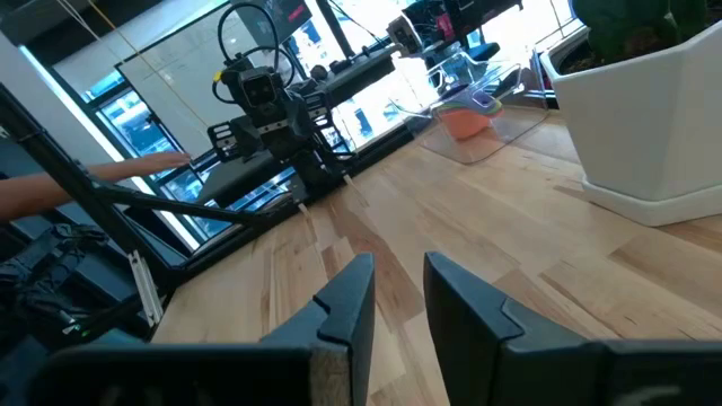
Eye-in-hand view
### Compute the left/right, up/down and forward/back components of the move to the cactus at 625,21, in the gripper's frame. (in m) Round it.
0.17m to the right; 0.09m up; 0.18m forward

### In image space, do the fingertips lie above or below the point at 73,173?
below

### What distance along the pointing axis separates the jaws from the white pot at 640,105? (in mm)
144mm

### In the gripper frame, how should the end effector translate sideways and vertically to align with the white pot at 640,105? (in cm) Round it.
16cm to the right; 3cm up

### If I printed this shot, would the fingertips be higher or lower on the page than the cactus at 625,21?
lower

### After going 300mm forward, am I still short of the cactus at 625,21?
no

